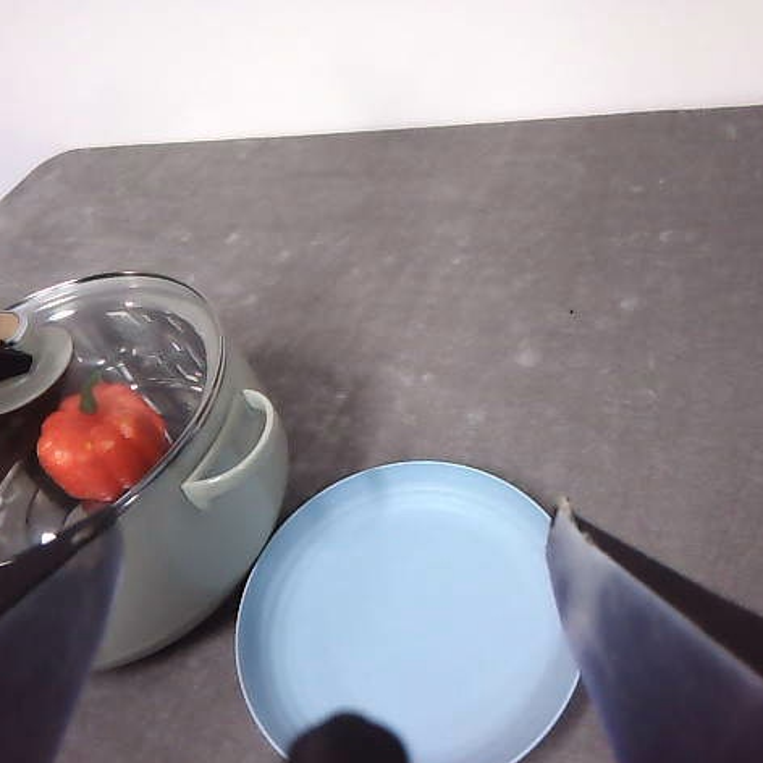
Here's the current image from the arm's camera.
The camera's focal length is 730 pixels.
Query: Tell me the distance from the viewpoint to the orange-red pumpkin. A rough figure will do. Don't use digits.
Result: Eighteen inches
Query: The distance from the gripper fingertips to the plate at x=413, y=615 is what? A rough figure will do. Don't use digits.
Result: Twelve inches
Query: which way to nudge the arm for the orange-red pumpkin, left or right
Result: Left
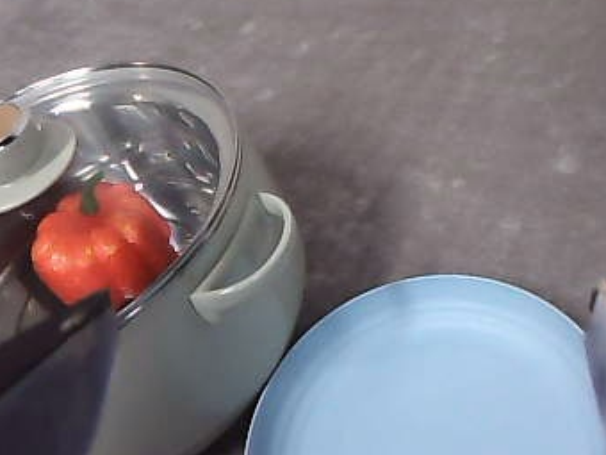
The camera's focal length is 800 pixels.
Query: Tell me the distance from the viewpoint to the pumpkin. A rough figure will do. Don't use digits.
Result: Eighteen inches
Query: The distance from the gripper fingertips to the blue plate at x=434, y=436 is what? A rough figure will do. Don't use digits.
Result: Thirteen inches
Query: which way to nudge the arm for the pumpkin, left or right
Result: Left
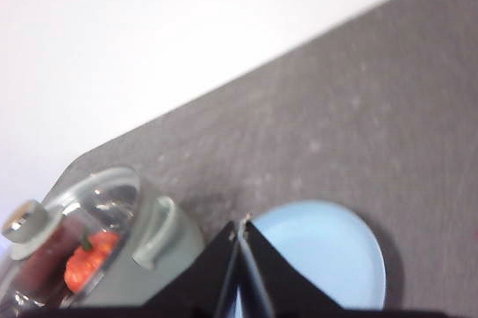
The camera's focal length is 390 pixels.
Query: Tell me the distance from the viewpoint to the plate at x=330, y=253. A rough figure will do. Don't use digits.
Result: Fifteen inches
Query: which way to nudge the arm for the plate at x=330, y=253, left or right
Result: Right
